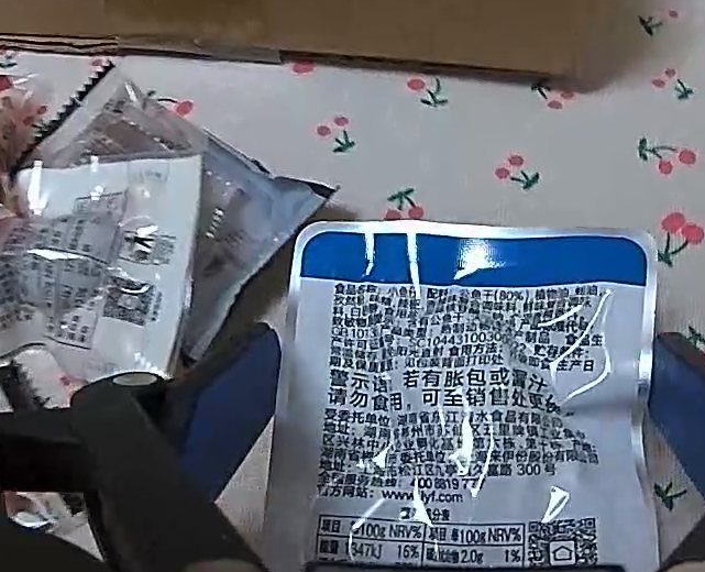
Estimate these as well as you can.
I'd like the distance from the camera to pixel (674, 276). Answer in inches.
about 7.9 inches
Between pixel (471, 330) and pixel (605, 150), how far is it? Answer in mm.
about 105 millimeters
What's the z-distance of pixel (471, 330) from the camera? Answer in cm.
about 14.4 centimeters
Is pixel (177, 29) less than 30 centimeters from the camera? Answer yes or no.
yes
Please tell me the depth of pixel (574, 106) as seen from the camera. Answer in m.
about 0.233 meters
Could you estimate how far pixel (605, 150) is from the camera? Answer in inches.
about 8.8 inches
